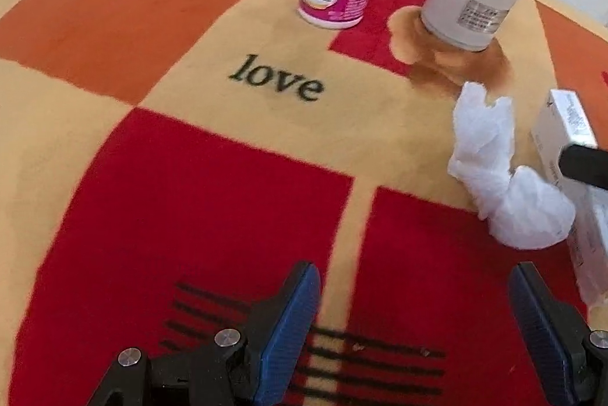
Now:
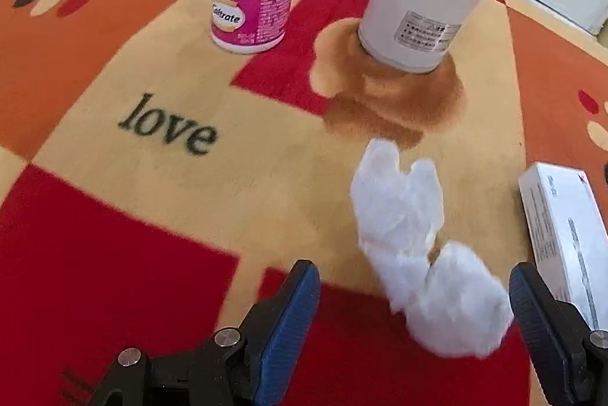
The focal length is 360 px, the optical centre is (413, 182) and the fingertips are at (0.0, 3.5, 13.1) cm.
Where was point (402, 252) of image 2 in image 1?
[491, 165]
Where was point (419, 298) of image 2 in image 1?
[505, 202]
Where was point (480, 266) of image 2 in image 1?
[546, 183]
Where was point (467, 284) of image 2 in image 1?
[540, 191]
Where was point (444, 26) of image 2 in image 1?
[496, 11]
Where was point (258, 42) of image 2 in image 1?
[345, 19]
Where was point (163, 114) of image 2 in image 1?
[271, 70]
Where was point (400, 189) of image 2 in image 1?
[490, 116]
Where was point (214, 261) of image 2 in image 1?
[331, 180]
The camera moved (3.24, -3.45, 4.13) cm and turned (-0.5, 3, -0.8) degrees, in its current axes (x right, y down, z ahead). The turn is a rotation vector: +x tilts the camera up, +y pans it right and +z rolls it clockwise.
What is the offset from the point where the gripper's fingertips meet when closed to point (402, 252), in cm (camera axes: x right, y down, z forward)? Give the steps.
In image 1: (491, 165)
Lens distortion: small
Corrected for the turn = (491, 165) rotated by (0.5, -3, 0.8) degrees = (472, 163)
Disparity in y = 163 - 252 = -89 px
Pixels from centre = 163 - 182 = -19 px
Depth = (focal length · move down - pixels from centre · move ahead) / disparity = (360 · (-3.45) - (-19) · 4.13) / (-89) = (-1242 - (-78.47)) / (-89) = -1163.53 / (-89) = 13.1 cm
Right of the camera = (x - centre x) · depth / focal length = (402 - 413) · 13.1 / 360 = -0.4 cm
Down from the camera = (y - centre y) · depth / focal length = (252 - 182) · 13.1 / 360 = 2.5 cm
From the fingertips = (right, down, depth) - fingertips = (-0.4, 2.5, 13.1) - (0.0, 3.5, 13.1) = (-0.4, -1.0, 0.0) cm
Between the fingers? yes
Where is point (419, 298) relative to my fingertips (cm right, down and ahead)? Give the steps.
In image 1: (505, 202)
Lens distortion: small
Corrected for the turn = (505, 202) rotated by (0.5, -3, 0.8) degrees = (485, 200)
Disparity in y = 200 - 298 = -98 px
Pixels from centre = 200 - 182 = 18 px
Depth = (focal length · move down - pixels from centre · move ahead) / disparity = (360 · (-3.45) - 18 · 4.13) / (-98) = (-1242 - 74.34) / (-98) = -1316.34 / (-98) = 13.4 cm
Right of the camera ≈ 0.2 cm
Down from the camera ≈ 4.5 cm
From the fingertips = (right, down, depth) - fingertips = (0.2, 4.5, 13.4) - (0.0, 3.5, 13.1) = (0.2, 1.0, 0.3) cm
Between the fingers? maybe
